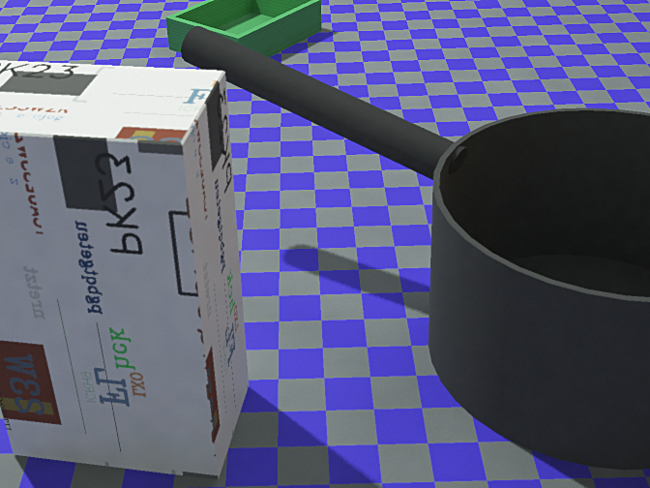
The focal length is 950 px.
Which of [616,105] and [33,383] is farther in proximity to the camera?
[616,105]

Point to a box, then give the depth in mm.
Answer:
[102, 259], 360 mm

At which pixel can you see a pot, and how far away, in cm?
(563, 226), 54.7 cm

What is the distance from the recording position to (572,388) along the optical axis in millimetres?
405

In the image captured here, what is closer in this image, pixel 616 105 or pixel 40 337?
pixel 40 337

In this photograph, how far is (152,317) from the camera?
1.222 ft

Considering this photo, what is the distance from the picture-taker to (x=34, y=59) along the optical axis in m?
0.819

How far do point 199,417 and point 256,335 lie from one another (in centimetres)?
10.9

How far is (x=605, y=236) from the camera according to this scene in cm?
54.6

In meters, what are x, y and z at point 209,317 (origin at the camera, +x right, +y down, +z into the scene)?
(-0.047, 0.030, 0.382)

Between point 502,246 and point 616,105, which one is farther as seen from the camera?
point 616,105

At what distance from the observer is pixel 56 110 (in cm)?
34.8

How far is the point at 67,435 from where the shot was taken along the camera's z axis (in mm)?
420

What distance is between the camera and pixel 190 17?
833 mm

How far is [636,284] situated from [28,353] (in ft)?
1.079

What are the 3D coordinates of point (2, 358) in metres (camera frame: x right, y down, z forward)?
(-0.138, 0.049, 0.399)

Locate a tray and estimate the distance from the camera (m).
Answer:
(248, 17), 0.885 m

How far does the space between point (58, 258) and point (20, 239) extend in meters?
0.016

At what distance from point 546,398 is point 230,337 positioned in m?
0.140

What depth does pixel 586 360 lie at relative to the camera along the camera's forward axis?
39.4 cm
